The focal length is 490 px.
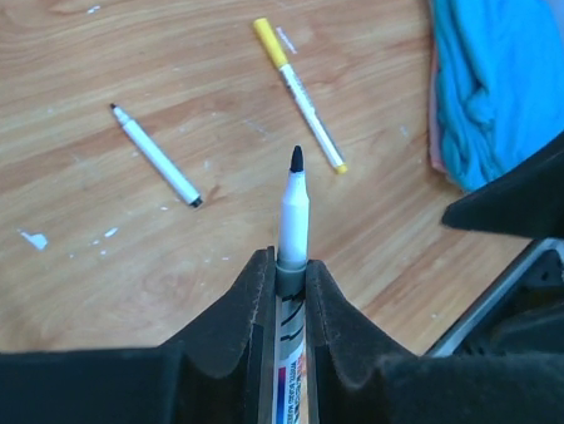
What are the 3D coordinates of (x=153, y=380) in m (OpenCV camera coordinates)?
(-0.009, 0.012, 0.035)

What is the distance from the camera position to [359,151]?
1.418 ft

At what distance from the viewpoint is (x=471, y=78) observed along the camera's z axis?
1.612 ft

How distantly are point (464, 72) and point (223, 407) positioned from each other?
50.8 cm

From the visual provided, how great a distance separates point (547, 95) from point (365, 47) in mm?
253

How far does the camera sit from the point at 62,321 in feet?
0.925

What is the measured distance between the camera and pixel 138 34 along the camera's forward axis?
0.342 m

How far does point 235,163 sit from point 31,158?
0.134 m

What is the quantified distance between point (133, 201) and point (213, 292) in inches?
3.18

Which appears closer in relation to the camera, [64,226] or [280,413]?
[280,413]

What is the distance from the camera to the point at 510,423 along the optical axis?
31 mm

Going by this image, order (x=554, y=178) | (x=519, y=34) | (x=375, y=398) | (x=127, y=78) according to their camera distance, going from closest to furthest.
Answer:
(x=375, y=398) → (x=554, y=178) → (x=127, y=78) → (x=519, y=34)

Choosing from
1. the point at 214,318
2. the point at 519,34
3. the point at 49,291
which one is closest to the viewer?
the point at 214,318

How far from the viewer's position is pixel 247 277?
0.400 ft

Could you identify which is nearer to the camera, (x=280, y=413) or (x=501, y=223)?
(x=280, y=413)

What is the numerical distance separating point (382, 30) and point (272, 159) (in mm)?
204

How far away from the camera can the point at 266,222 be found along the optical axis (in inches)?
14.44

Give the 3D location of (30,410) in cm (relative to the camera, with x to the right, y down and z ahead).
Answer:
(-1.7, 1.3, 3.3)

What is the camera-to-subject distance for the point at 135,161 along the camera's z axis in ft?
1.061

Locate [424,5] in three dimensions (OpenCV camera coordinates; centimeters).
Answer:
(15.6, -22.7, 52.8)

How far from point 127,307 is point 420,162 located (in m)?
0.305

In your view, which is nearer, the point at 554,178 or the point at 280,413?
the point at 280,413

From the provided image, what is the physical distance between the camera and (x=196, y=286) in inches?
12.94
